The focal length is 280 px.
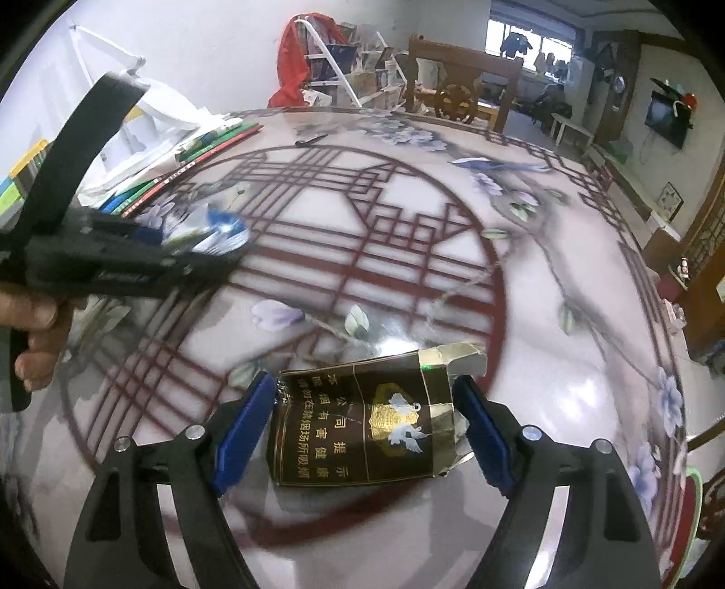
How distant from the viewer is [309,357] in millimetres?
155

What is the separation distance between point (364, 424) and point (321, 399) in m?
0.020

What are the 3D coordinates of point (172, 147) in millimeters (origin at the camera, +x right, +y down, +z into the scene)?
(-277, -229, 287)

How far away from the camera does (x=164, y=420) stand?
4.94 inches

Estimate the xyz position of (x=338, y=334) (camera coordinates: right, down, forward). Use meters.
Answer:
(-0.014, 0.017, 0.164)

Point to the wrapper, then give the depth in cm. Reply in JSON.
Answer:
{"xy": [222, 231], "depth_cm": 17.1}

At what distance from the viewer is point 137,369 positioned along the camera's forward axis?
0.143m

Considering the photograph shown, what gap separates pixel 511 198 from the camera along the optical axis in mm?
266

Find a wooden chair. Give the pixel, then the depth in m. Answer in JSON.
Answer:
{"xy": [458, 86], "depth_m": 0.725}

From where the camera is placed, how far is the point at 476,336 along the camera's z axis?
16.3 cm

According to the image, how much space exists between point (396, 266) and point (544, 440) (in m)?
0.154

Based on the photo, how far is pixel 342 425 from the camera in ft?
0.318

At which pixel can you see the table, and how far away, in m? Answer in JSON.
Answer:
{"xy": [408, 217], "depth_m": 0.232}

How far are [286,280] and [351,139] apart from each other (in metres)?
0.276

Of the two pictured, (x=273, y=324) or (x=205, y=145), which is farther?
(x=205, y=145)

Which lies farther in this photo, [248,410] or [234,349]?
[234,349]

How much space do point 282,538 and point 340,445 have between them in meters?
0.068

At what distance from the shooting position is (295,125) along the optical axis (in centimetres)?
40.8

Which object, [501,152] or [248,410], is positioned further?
[501,152]

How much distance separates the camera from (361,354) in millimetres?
156
